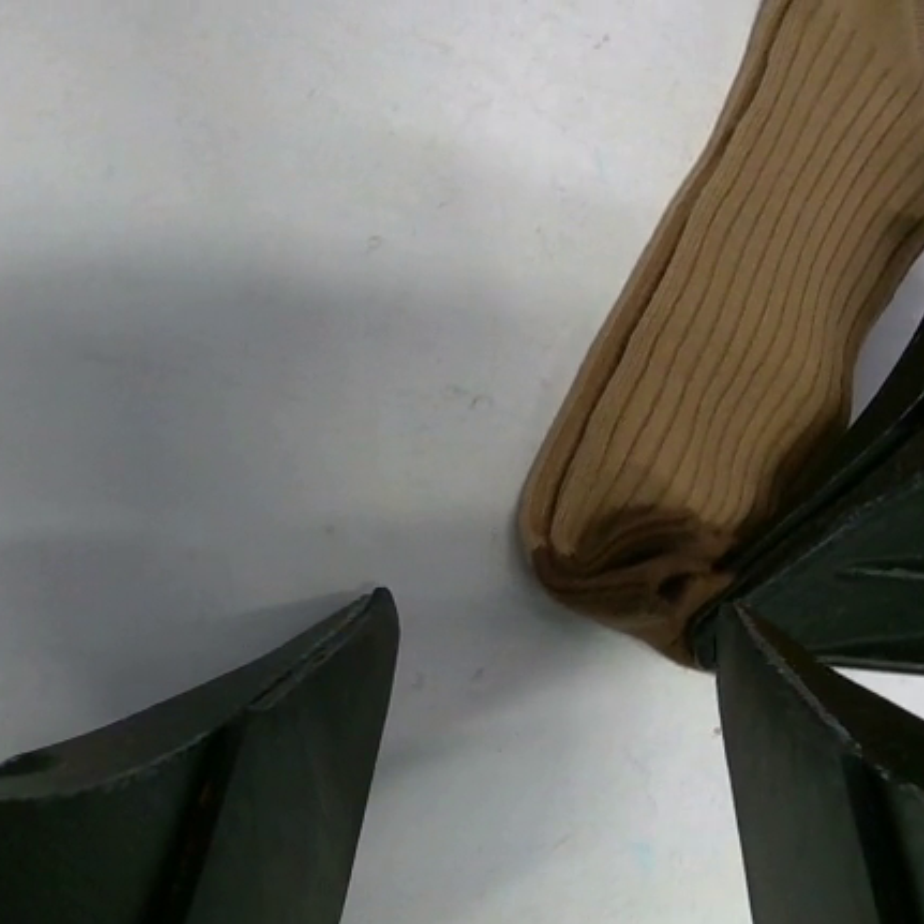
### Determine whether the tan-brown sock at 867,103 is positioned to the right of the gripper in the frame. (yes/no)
yes

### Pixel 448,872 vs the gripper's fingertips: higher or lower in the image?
lower

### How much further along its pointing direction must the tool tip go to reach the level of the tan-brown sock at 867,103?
approx. 0.123 m

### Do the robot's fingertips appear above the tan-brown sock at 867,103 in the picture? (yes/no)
no

